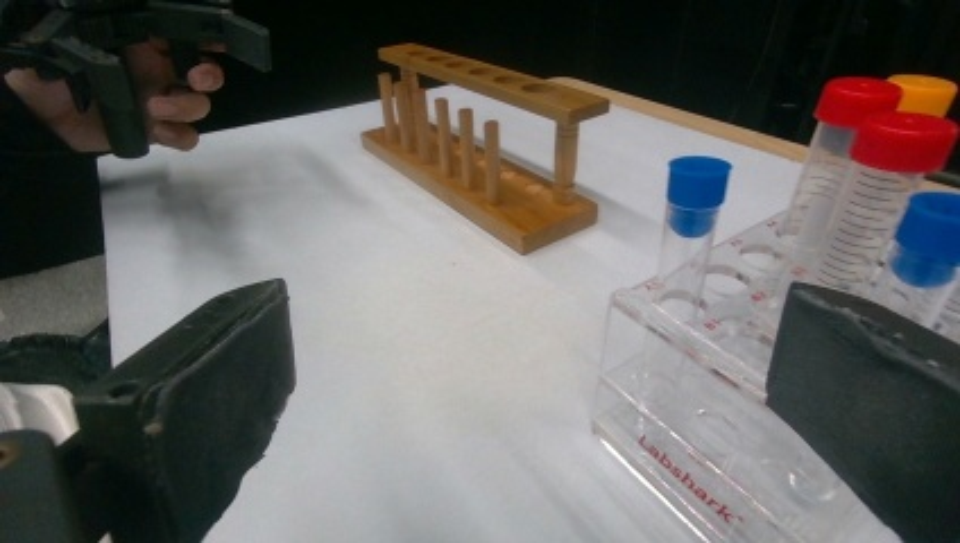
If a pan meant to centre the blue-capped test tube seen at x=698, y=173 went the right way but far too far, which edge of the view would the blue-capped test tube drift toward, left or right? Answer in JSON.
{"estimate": "left"}
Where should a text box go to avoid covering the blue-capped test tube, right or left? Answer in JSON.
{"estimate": "left"}
